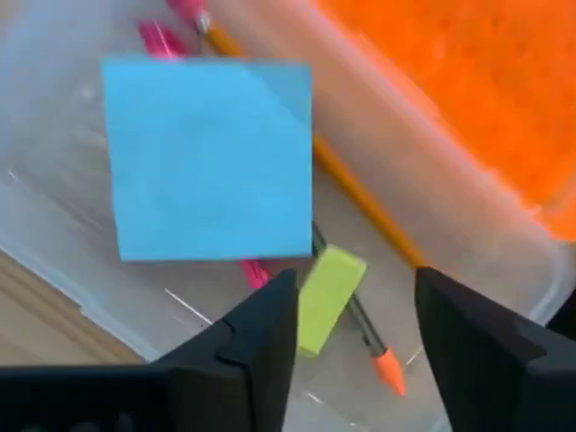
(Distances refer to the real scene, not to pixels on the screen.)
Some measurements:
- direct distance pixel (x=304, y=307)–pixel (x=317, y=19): 12.6 centimeters
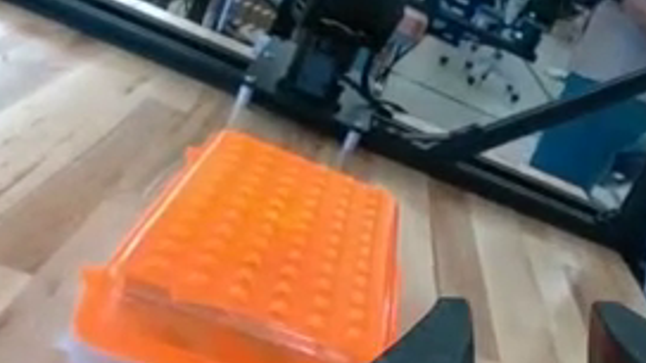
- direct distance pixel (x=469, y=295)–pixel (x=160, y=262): 28.1 centimeters
